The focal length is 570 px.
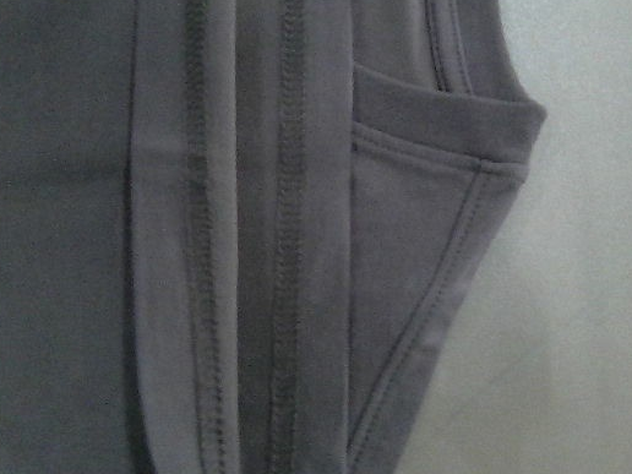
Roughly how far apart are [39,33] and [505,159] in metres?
0.140

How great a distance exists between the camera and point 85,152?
0.162 metres

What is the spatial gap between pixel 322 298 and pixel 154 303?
4.6 cm

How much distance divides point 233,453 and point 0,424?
6.2cm

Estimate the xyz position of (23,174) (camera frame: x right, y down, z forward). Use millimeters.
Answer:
(-81, -17, 160)

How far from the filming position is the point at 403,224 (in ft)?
0.537

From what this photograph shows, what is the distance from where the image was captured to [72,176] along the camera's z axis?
161mm

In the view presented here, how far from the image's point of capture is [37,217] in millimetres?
159

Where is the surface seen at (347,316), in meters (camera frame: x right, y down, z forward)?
(0.009, 0.022, 0.159)

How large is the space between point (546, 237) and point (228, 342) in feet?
0.325

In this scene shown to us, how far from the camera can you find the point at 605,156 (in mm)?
173

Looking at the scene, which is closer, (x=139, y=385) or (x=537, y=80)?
(x=139, y=385)

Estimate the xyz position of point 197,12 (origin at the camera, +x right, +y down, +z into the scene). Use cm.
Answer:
(-3.5, -6.6, 16.8)

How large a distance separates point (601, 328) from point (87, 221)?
152 mm

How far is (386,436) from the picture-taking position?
158 millimetres

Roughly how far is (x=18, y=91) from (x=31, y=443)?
0.097 m

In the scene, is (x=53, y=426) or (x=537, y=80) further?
(x=537, y=80)

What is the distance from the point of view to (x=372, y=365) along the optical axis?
15.9 cm

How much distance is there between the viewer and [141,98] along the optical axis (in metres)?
0.164

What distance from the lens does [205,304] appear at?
157mm
